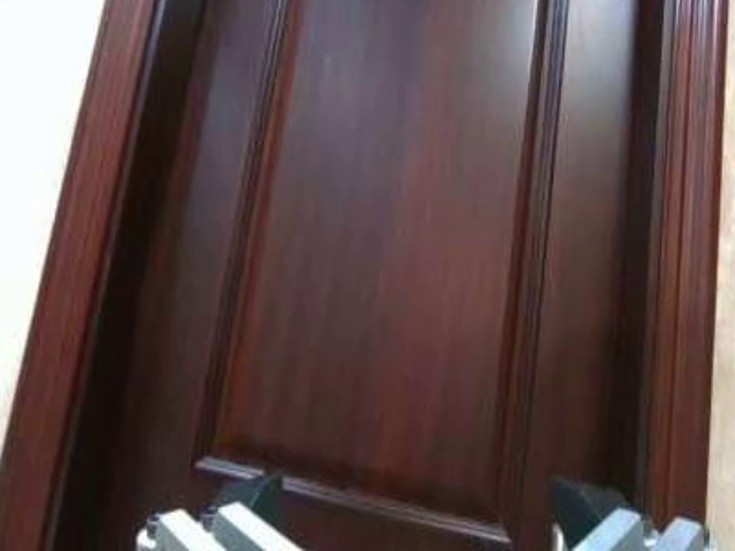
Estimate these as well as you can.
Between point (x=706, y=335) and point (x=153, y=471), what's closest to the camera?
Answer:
Point (x=706, y=335).
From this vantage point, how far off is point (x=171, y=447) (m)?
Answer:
0.803 m.
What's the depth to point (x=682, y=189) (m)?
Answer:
0.714 m.
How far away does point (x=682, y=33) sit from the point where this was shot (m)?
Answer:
0.757 m.
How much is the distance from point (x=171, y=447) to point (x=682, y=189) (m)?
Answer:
0.704 m.
